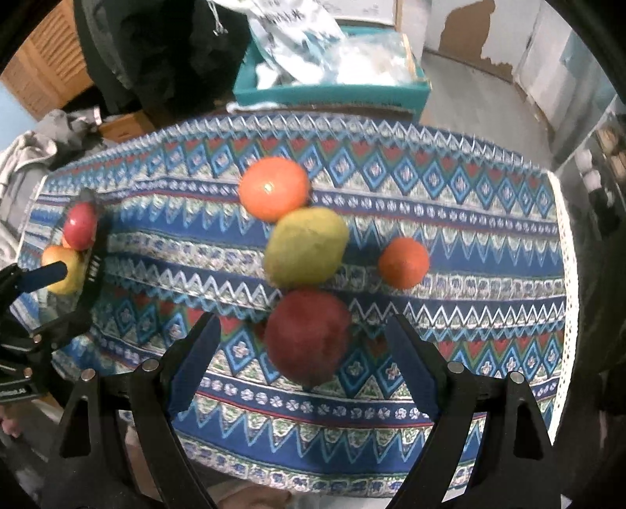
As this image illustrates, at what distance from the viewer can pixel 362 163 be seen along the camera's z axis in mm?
251

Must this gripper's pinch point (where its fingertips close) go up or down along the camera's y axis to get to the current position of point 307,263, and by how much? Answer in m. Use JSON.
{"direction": "up", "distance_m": 0.029}

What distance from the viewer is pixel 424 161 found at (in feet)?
0.79

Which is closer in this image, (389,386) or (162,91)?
(389,386)

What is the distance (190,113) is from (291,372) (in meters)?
0.86

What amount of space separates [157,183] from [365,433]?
36.1cm

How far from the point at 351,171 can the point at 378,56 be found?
0.28 meters

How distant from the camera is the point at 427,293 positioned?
213 millimetres

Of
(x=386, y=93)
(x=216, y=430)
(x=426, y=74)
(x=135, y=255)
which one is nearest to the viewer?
(x=216, y=430)

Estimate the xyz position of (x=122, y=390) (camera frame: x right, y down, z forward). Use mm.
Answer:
(-63, 48, 57)

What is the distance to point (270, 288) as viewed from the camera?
230mm

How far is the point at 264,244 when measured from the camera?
0.801 ft

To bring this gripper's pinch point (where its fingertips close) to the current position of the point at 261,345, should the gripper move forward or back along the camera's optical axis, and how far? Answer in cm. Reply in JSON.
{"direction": "forward", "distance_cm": 8.4}

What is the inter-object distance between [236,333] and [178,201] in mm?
165

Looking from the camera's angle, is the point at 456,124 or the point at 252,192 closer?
the point at 252,192

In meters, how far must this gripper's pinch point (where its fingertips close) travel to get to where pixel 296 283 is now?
0.06

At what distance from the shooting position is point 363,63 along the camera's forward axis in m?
0.33

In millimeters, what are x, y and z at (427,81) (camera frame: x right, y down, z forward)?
(219, -303, 303)

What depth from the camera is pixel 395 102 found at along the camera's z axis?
1.124 ft

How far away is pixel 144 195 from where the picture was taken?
260 millimetres

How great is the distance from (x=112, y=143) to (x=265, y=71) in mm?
801

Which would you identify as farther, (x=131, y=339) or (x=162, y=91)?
(x=162, y=91)

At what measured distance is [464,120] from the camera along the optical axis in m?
0.72

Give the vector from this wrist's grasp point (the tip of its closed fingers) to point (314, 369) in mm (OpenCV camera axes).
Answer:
(7, 42, 23)

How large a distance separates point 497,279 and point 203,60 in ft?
2.32

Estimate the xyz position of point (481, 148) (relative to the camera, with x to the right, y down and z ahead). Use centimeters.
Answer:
(23.0, -13.4, 22.6)

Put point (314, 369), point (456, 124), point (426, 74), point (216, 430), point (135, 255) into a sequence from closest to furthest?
point (314, 369) → point (216, 430) → point (135, 255) → point (456, 124) → point (426, 74)
